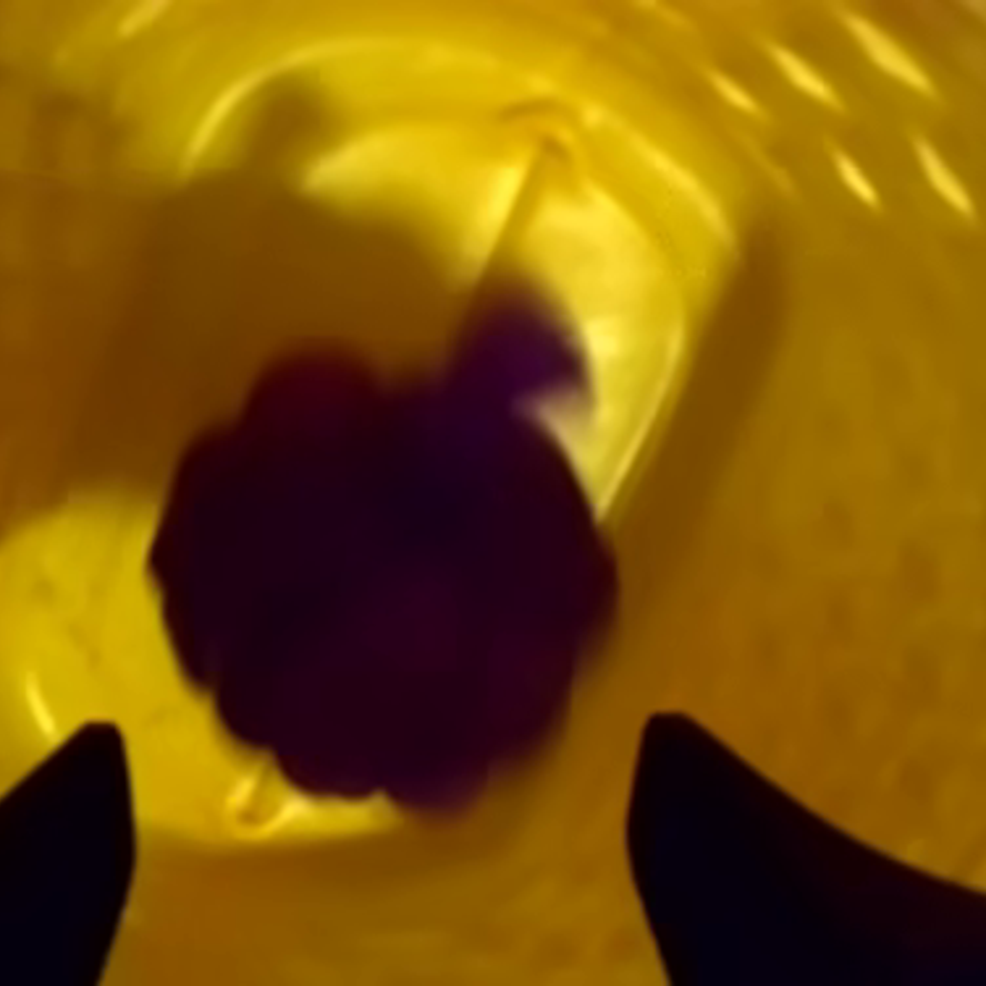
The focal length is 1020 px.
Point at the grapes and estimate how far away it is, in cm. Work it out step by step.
Pixel: (386, 620)
Edge pixels: (171, 635), (594, 522)
Span in pixels = √((594 − 171)² + (635 − 522)²) = 438 px
Physical span ≈ 9.3 cm
Depth = focal length × physical span ÷ span in pixels = 1020 × 9.3 ÷ 438 = 21.7 cm
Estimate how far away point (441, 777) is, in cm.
22.1
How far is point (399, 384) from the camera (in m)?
0.20
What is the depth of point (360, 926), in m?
0.21
